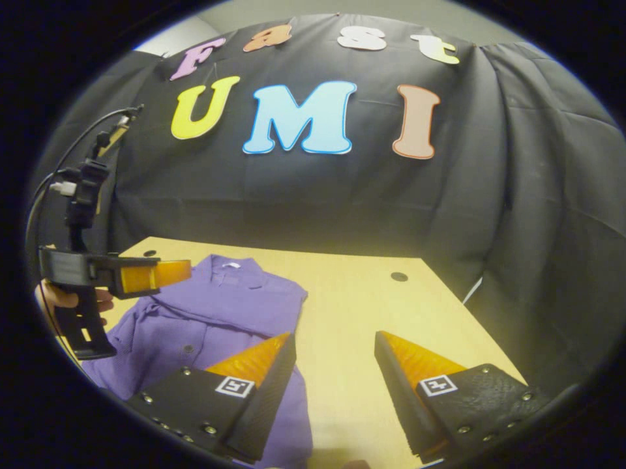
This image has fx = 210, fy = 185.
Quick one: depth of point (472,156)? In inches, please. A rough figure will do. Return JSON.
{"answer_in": 20}
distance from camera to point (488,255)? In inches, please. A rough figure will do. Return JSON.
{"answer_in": 22}
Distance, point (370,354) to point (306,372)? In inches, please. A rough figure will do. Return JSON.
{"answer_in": 5}
